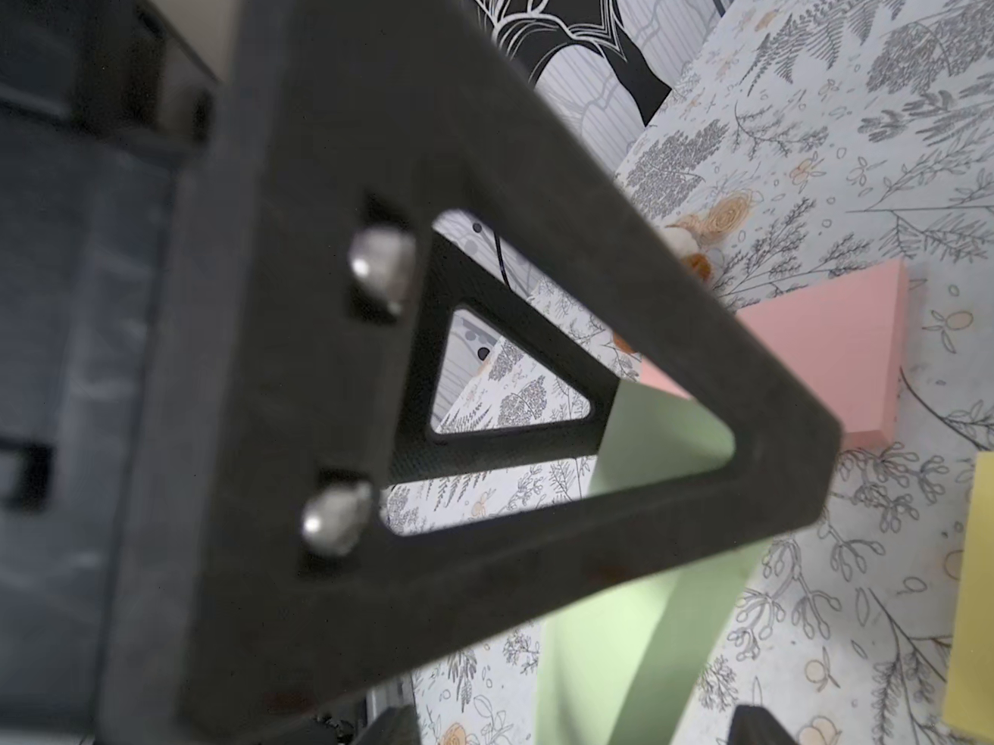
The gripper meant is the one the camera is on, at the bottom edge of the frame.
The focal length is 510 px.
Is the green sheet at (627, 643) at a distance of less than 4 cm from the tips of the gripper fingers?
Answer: yes
